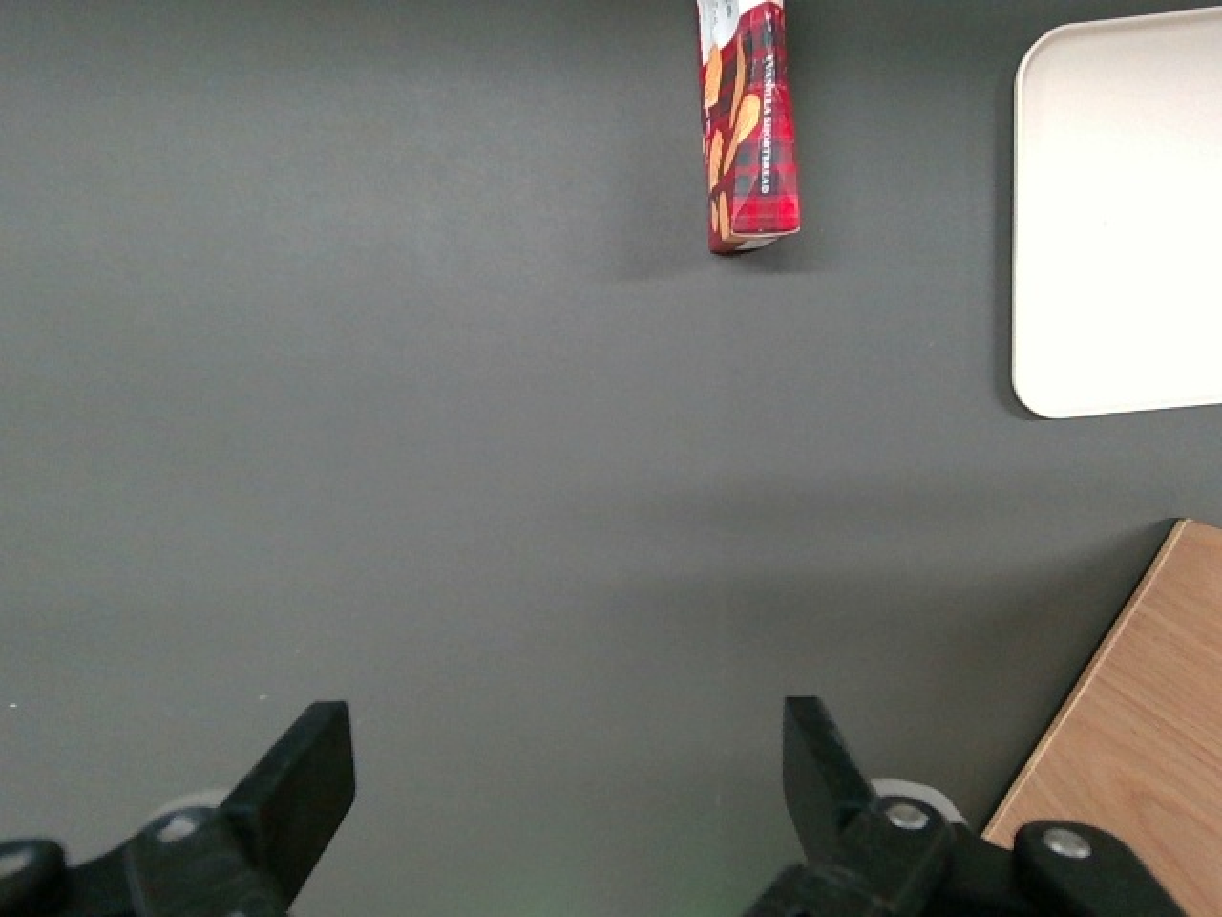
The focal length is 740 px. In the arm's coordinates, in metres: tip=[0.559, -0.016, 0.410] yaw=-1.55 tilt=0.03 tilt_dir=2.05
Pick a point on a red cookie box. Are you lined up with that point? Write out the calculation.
Red cookie box: at (749, 125)
Where the gripper would land: (610, 442)
Gap right in the image ≈ 0.085 m
Gap up in the image ≈ 0.196 m
Image right, in the arm's axes = (cos(yaw), sin(yaw)) = (cos(-1.55), sin(-1.55)) = (0.021, -1.000)
Image up, in the arm's axes = (-sin(yaw), cos(yaw)) = (1.000, 0.021)
Move = gap right × image right + gap up × image up = 0.085 × (0.021, -1.000) + 0.196 × (1.000, 0.021) = (0.198, -0.081) m
New position = tip + move = (0.559, -0.016) + (0.198, -0.081) = (0.757, -0.097) m
Distance to move = √(0.198² + (-0.081)²) = 0.214 m
Lined up (within 0.02 m)? 0.214 ≥ 0.02, so no
